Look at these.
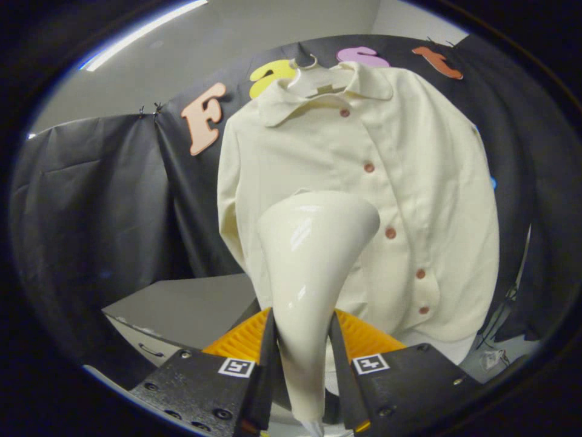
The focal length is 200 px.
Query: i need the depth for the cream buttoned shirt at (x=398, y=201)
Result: Around 214 millimetres.
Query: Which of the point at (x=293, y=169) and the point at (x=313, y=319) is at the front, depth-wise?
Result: the point at (x=313, y=319)
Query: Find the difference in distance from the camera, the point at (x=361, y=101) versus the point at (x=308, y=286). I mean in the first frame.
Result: 92 millimetres farther.
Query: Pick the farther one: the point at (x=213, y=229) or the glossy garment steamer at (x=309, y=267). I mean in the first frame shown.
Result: The point at (x=213, y=229), by depth.
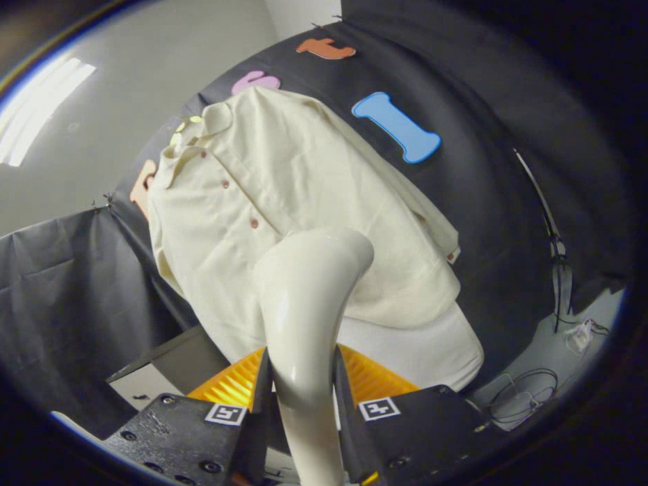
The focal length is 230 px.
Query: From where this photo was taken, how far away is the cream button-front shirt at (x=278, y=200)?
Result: About 312 millimetres from the camera.
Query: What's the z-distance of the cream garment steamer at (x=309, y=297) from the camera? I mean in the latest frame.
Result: 119 millimetres or so.
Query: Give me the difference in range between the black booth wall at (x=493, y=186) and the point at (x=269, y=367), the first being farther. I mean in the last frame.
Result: 403 millimetres farther.
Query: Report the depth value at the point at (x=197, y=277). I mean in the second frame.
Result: 341 millimetres or so.
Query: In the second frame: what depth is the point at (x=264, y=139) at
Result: Looks like 314 millimetres.
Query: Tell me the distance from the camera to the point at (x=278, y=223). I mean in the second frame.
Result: Roughly 312 millimetres.
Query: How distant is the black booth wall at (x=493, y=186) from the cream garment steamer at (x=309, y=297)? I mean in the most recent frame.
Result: ~673 millimetres
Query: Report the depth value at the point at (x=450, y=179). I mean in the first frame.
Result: It's 189 millimetres away.
